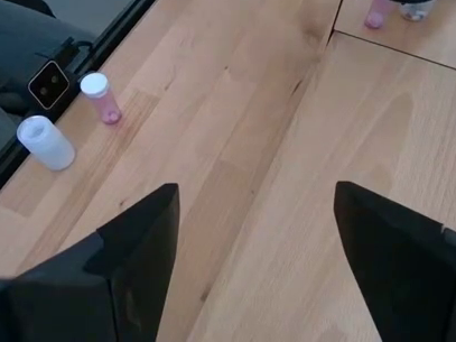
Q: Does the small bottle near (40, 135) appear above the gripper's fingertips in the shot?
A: yes
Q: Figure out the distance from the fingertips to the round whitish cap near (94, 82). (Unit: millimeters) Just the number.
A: 299
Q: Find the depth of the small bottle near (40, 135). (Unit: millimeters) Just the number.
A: 333
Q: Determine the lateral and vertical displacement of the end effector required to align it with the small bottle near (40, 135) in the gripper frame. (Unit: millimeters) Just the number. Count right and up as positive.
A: [-188, -59]
